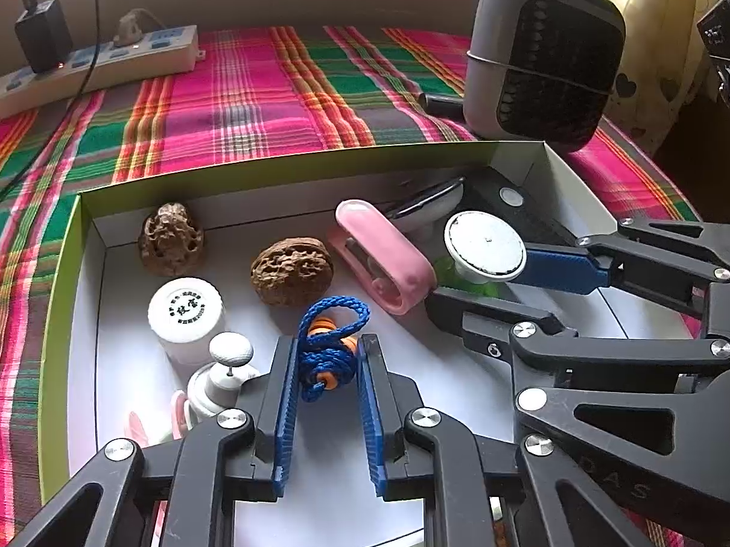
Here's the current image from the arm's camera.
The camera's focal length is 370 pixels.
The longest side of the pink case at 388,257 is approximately 4.8 centimetres.
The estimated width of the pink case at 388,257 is 2.5 centimetres.
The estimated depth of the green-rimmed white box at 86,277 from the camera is 12.6 centimetres.
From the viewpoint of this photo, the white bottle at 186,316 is 11.5 centimetres away.
